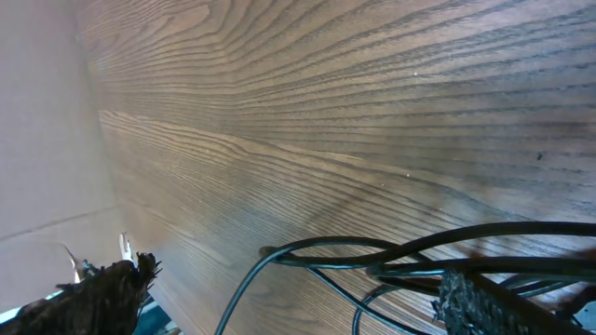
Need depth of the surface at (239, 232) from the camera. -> The camera is 34.0 centimetres from the surface at (239, 232).
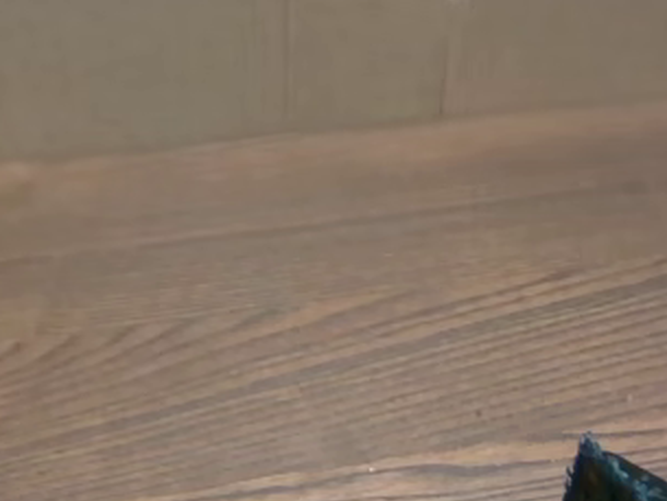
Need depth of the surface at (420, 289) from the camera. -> The camera is 43.7 centimetres from the surface at (420, 289).
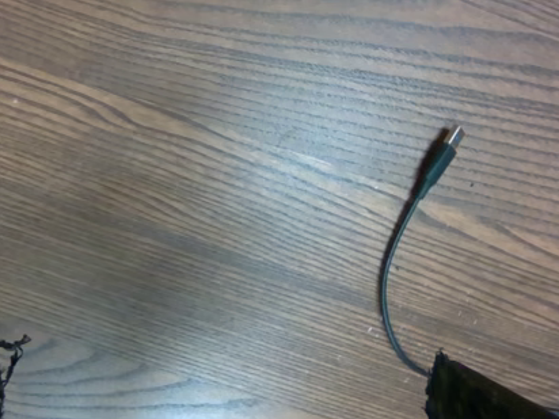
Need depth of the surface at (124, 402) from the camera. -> The camera is 28.1 centimetres from the surface at (124, 402).
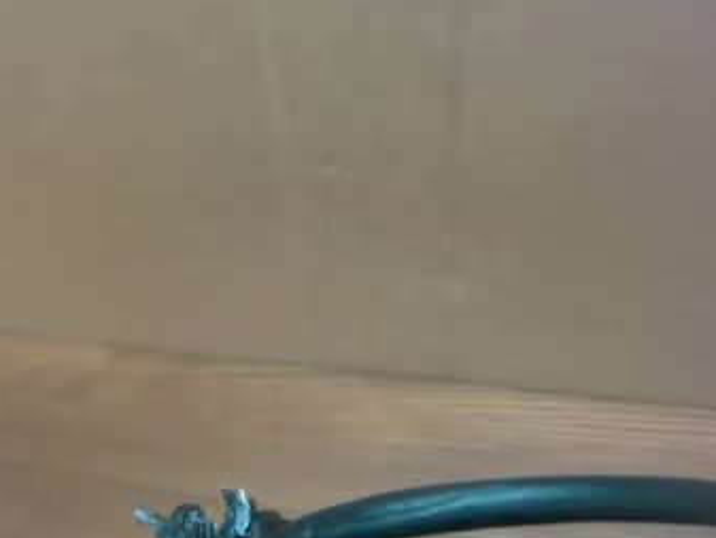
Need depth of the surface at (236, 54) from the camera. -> The camera is 51.6 centimetres from the surface at (236, 54).
